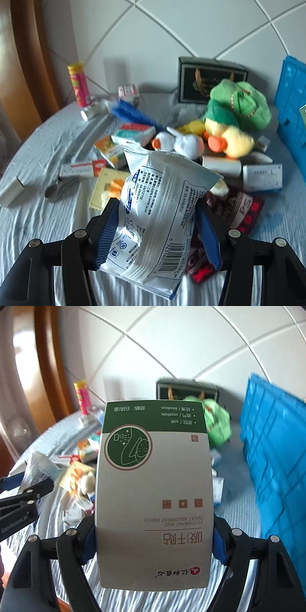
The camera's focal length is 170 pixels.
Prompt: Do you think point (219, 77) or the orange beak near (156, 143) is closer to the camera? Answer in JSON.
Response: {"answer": "orange beak near (156, 143)"}

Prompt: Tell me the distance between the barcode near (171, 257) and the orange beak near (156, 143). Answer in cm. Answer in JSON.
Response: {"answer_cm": 29.9}

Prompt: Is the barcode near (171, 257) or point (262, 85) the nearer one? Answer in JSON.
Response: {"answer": "barcode near (171, 257)"}

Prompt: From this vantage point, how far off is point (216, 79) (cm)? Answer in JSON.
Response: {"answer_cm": 54.4}

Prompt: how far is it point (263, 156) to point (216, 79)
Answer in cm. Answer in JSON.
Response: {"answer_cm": 33.9}

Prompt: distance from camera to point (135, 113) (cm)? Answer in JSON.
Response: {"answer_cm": 49.1}

